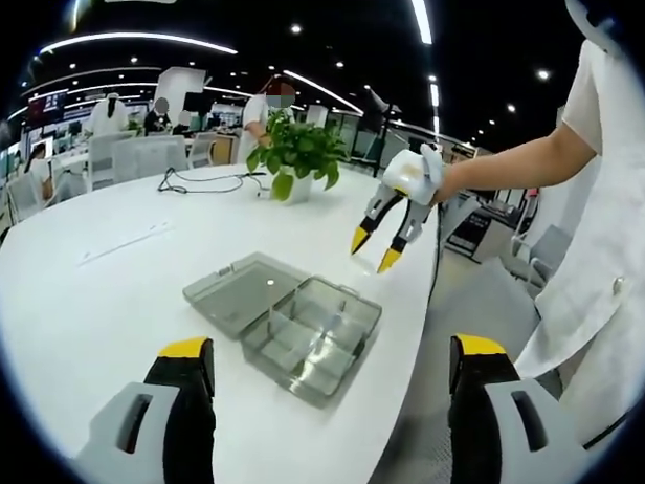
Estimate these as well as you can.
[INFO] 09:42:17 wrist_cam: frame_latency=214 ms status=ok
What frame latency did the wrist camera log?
214 ms
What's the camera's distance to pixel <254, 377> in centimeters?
20.5 cm
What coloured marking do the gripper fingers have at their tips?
Yellow tips on black fingers
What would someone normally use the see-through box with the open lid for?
It is normally used to store and sort small items in separate compartments.
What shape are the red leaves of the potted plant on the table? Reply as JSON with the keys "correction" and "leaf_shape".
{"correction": "The plant's leaves are green, not red.", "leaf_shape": "broad, with pointed tips"}
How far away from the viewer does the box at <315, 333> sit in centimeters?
28.4 cm
